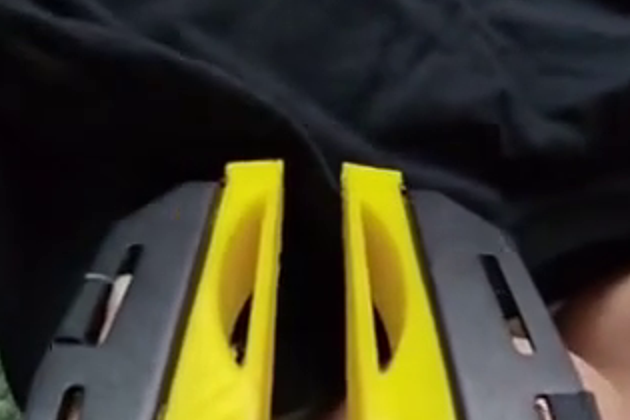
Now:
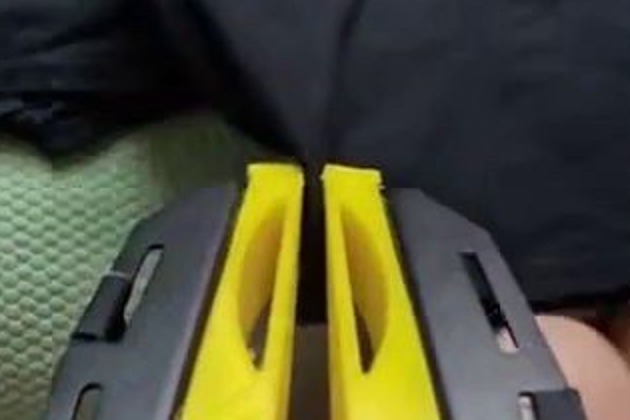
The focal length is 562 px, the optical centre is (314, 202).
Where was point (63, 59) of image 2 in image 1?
out of view
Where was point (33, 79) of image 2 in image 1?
out of view
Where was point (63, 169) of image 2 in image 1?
out of view
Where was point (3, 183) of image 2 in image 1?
out of view
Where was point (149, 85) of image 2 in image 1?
out of view
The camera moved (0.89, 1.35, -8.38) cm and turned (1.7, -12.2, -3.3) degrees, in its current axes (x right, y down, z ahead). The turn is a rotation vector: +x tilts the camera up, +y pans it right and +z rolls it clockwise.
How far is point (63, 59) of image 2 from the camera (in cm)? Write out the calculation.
Same point in image 1: out of view, so can't triangulate
Estimated depth ~ 27.4 cm
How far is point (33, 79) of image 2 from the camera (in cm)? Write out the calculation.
Same point in image 1: out of view, so can't triangulate
Estimated depth ~ 26.6 cm
